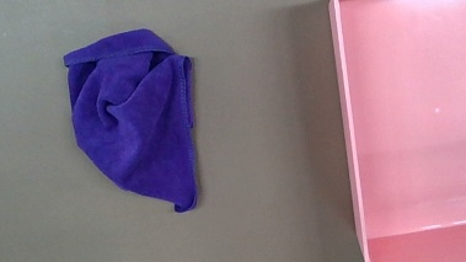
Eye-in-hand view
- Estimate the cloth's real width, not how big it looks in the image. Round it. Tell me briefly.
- It's about 14 centimeters across.
